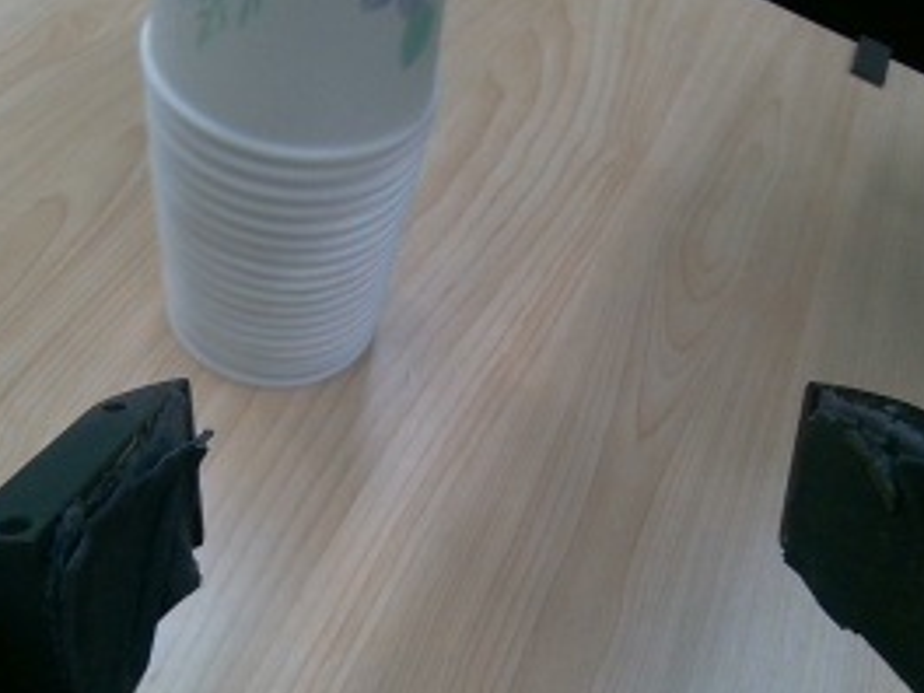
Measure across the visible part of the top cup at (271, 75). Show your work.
Real size ≈ 6.0 cm
Edge pixels: (162, 75), (432, 75)
Apparent size = 432 - 162 = 270 px
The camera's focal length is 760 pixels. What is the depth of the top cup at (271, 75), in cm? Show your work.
Depth = focal length * real size / apparent size = 760 * 6.0 / 270 = 16.9 cm
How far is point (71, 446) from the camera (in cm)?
8.2
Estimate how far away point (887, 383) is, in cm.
30.7
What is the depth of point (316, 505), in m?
0.228
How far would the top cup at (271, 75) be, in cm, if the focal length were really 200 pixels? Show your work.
Depth = focal length * real size / apparent size = 200 * 6.0 / 270 = 4.4 cm
